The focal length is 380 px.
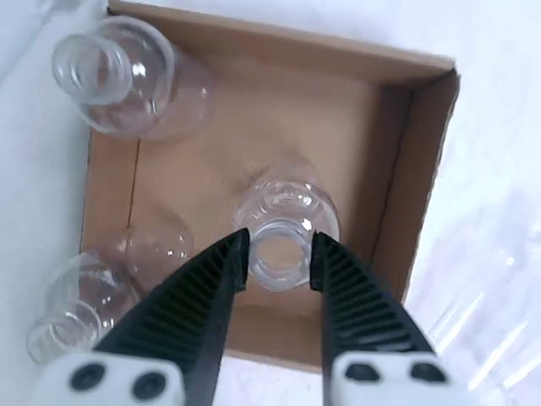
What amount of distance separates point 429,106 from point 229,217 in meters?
0.129

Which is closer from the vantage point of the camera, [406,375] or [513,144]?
[406,375]

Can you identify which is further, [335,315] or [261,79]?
[261,79]

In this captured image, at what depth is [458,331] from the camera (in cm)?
24.6

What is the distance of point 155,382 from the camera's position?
0.073 meters

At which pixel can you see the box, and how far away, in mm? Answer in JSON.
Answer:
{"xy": [407, 161], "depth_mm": 210}

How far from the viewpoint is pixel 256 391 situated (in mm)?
253

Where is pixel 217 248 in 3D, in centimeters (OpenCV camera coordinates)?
(-2.0, 1.5, 12.4)

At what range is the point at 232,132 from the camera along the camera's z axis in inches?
9.02

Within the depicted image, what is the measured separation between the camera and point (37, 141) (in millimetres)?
236

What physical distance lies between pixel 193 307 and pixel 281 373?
0.174 meters

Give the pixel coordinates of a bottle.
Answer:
(283, 207)

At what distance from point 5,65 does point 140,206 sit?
118mm

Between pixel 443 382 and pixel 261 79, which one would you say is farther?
pixel 261 79

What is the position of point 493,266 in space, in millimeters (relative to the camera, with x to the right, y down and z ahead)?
(135, 40, 240)

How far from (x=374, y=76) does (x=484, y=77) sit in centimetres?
7.3

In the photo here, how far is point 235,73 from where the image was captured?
0.735ft

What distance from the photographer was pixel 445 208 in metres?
0.237

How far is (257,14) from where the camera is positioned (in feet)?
0.731
